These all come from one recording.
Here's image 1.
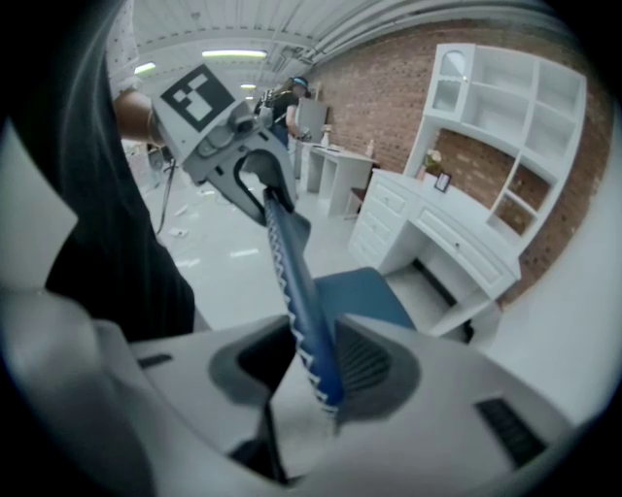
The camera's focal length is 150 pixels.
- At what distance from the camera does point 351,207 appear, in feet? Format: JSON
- {"estimate_ft": 6.0}
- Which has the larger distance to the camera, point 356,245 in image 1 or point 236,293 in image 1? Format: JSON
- {"estimate": "point 356,245 in image 1"}
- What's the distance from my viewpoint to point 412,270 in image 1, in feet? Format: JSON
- {"estimate_ft": 4.4}
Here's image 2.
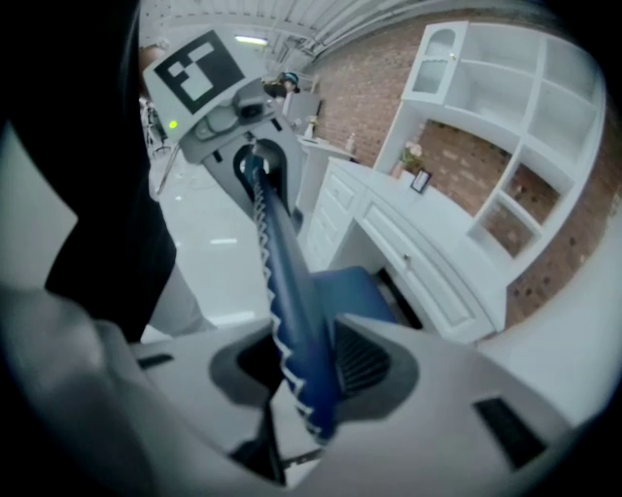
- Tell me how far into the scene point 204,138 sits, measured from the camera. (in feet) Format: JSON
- {"estimate_ft": 0.3}
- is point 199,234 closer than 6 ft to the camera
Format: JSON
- {"estimate": true}
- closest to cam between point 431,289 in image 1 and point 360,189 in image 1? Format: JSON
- {"estimate": "point 431,289 in image 1"}
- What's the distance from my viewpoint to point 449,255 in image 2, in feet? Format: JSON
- {"estimate_ft": 1.0}
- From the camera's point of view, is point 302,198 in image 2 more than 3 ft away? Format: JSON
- {"estimate": true}
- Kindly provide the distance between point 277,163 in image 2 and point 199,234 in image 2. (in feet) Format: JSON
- {"estimate_ft": 4.3}
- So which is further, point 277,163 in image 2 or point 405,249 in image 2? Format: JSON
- {"estimate": "point 405,249 in image 2"}
